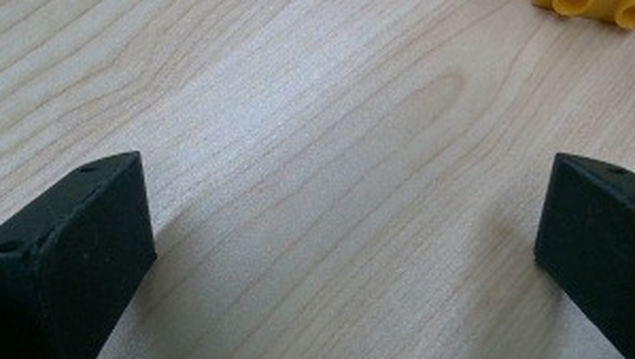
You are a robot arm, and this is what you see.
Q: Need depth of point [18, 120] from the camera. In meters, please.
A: 0.111 meters
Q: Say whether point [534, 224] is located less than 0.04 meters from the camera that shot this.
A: nope
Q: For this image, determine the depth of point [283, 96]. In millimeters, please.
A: 116 millimeters
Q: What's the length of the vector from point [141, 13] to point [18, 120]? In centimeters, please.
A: 4.2 centimeters
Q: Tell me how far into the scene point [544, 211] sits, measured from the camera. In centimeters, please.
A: 8.8 centimeters
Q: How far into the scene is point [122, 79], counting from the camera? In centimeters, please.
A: 11.7 centimeters
